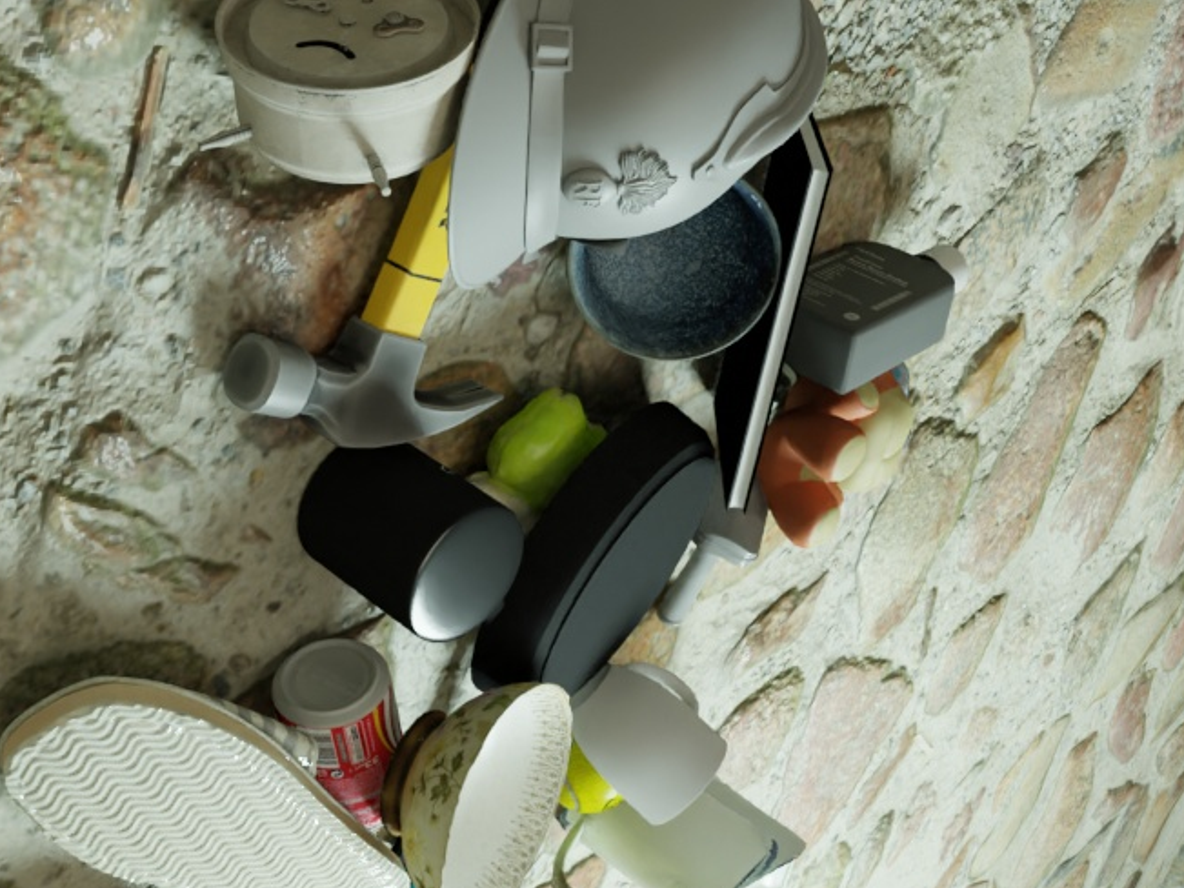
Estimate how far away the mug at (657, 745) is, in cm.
107.0
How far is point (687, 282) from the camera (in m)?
0.873
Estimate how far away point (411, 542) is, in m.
0.822
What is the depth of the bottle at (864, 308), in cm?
108.9
